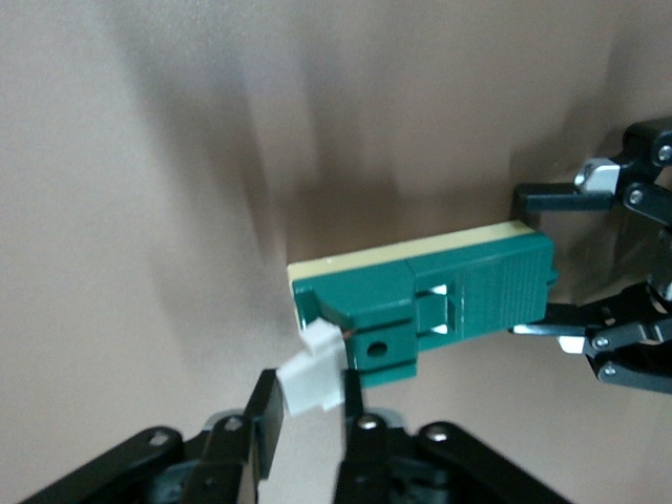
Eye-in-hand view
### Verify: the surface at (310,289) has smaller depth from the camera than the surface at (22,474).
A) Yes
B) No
A

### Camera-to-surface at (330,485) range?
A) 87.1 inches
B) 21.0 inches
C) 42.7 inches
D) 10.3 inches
D

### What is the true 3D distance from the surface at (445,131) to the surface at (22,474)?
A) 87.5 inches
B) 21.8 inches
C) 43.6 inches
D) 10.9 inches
D

